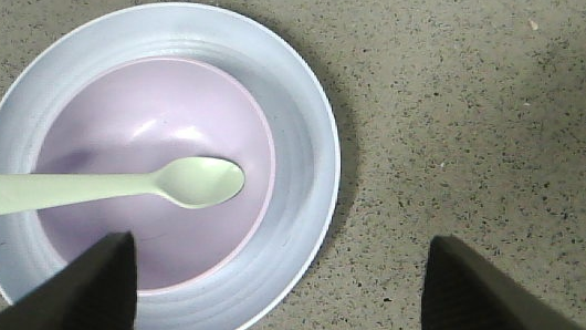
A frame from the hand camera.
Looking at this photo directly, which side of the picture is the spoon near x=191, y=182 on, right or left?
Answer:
Left
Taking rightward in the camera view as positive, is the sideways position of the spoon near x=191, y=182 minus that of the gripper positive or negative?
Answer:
Negative
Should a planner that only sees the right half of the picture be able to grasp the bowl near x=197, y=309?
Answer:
No
